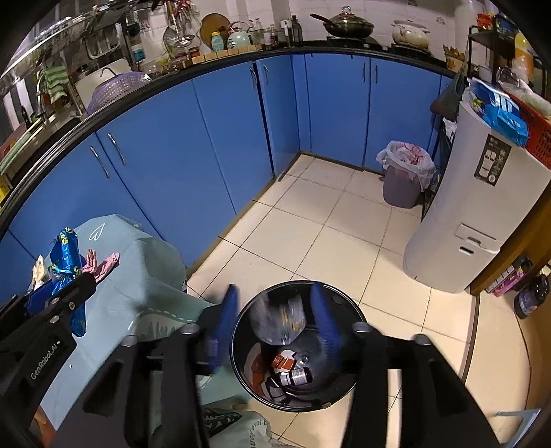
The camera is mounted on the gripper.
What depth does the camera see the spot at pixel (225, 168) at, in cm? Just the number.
87.8

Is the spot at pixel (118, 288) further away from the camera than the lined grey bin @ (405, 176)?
No

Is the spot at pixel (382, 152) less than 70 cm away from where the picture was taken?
No

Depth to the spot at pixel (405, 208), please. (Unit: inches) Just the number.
40.5

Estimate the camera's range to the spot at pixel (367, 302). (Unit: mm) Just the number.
748

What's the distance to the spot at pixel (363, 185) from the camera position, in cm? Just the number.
117.8

